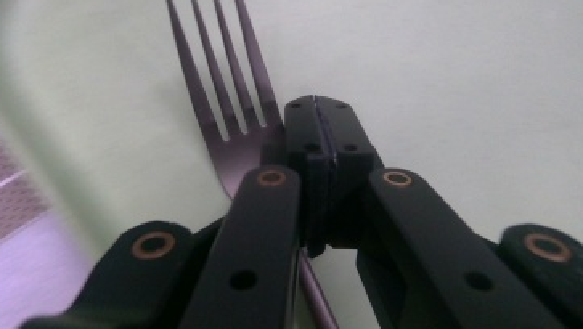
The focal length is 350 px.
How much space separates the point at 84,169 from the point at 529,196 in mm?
145

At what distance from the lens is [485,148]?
12.2 cm

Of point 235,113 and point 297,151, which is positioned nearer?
point 297,151

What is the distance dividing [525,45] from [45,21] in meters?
0.159

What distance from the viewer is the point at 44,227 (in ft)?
0.310

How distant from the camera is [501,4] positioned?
0.128 metres

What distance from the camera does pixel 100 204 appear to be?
92mm

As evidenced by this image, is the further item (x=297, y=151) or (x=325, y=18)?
(x=325, y=18)

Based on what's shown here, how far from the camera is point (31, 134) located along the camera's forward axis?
88mm

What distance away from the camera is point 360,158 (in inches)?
3.17

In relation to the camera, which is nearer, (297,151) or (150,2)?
(297,151)

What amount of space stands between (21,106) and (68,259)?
0.042 m

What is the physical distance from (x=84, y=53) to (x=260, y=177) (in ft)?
0.209

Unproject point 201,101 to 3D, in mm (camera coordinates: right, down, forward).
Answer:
(-26, -18, 102)

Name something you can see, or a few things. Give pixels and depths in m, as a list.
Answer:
- tray (472, 64): 0.123 m
- fork (216, 71): 0.102 m

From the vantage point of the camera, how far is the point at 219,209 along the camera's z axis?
0.332 feet

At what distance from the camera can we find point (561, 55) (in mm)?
132

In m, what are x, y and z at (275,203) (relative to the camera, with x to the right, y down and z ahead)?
(-0.003, 0.008, 0.070)
